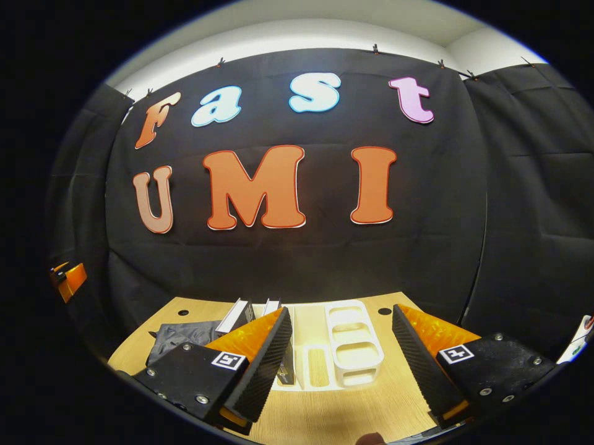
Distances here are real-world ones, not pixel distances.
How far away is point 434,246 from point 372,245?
0.292 metres

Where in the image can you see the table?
(333, 413)

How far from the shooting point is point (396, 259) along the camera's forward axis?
721mm

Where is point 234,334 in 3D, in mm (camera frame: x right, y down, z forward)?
(-43, 77, 101)

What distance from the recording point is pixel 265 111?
2.105ft

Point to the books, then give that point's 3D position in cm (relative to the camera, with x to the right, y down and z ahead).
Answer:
(239, 315), at (-13.1, 21.9, 36.6)

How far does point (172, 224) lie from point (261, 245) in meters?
0.426

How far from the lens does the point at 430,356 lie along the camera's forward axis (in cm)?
5.4

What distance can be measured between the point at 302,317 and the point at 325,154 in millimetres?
596

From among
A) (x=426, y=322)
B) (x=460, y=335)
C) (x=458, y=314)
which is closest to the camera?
(x=460, y=335)

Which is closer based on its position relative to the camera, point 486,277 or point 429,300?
point 486,277

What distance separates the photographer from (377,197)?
0.676 metres

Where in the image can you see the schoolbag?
(180, 337)

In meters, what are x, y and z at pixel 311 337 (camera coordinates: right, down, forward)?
(0.026, 0.371, 0.479)

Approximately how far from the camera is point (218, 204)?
2.349ft

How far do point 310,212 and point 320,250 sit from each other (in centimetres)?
16.5

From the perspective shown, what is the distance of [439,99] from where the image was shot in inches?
21.61

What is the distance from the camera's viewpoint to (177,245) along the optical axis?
2.527 ft

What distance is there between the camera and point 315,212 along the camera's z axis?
704mm

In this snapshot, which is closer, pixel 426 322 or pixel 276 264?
pixel 426 322

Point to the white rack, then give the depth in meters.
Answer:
(350, 347), 0.346 meters
